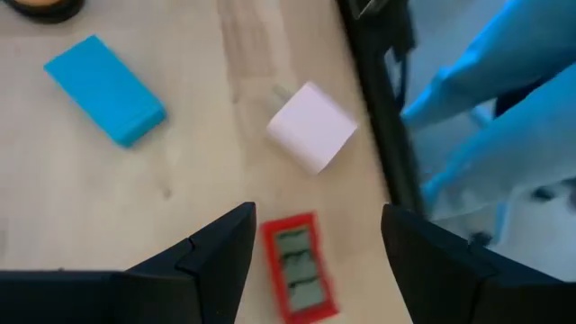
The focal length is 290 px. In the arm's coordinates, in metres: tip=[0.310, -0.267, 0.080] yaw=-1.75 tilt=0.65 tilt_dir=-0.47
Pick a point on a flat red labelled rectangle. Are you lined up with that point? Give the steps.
Flat red labelled rectangle: pixel (297, 269)
Spot straight below the gripper: (282, 227)
Error right in the picture ≈ 0.008 m
Error up in the picture ≈ -0.024 m
Picture right, in the arm's axes = (cos(yaw), sin(yaw)) = (cos(-1.75), sin(-1.75)) = (-0.178, -0.984)
Picture up, in the arm's axes = (-sin(yaw), cos(yaw)) = (0.984, -0.178)
Move = error right × picture right + error up × picture up = 0.008 × (-0.178, -0.984) + (-0.024) × (0.984, -0.178) = (-0.025, -0.004) m
Goal = tip + move = (0.310, -0.267) + (-0.025, -0.004) = (0.285, -0.271) m
Length of the move = √((-0.025)² + (-0.004)²) = 0.025 m
Lined up (within 0.02 m)? 0.025 ≥ 0.02, so no
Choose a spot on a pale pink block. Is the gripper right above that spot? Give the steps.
Pale pink block: pixel (310, 126)
Spot straight below the gripper: (282, 227)
Error right in the picture ≈ 0.013 m
Error up in the picture ≈ 0.060 m
Picture right, in the arm's axes = (cos(yaw), sin(yaw)) = (cos(-1.75), sin(-1.75)) = (-0.178, -0.984)
Picture up, in the arm's axes = (-sin(yaw), cos(yaw)) = (0.984, -0.178)
Move = error right × picture right + error up × picture up = 0.013 × (-0.178, -0.984) + 0.060 × (0.984, -0.178) = (0.057, -0.023) m
Goal = tip + move = (0.310, -0.267) + (0.057, -0.023) = (0.367, -0.290) m
Length of the move = √(0.057² + (-0.023)²) = 0.061 m
Lined up (within 0.02 m)? 0.061 ≥ 0.02, so no
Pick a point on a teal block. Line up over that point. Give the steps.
Teal block: pixel (106, 88)
Spot straight below the gripper: (282, 227)
Error right in the picture ≈ -0.107 m
Error up in the picture ≈ 0.077 m
Picture right, in the arm's axes = (cos(yaw), sin(yaw)) = (cos(-1.75), sin(-1.75)) = (-0.178, -0.984)
Picture up, in the arm's axes = (-sin(yaw), cos(yaw)) = (0.984, -0.178)
Move = error right × picture right + error up × picture up = -0.107 × (-0.178, -0.984) + 0.077 × (0.984, -0.178) = (0.095, 0.092) m
Goal = tip + move = (0.310, -0.267) + (0.095, 0.092) = (0.405, -0.175) m
Length of the move = √(0.095² + 0.092²) = 0.132 m
Lined up to begin with (within 0.02 m)? 0.132 ≥ 0.02, so no
